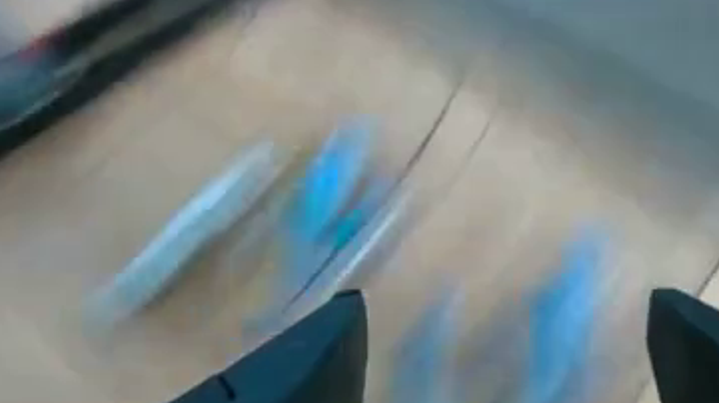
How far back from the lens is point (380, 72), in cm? It's 64.4 centimetres away.
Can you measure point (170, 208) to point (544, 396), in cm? About 32.1 centimetres.
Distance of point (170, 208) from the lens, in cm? That's 54.1 centimetres.
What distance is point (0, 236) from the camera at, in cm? The depth is 52.3 centimetres.
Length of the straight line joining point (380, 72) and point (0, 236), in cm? roughly 34.3 centimetres
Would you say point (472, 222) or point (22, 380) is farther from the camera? Point (472, 222) is the farther one.
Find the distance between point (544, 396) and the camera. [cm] Depth: 44.2 centimetres.
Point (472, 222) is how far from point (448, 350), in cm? 11.8 centimetres or so.
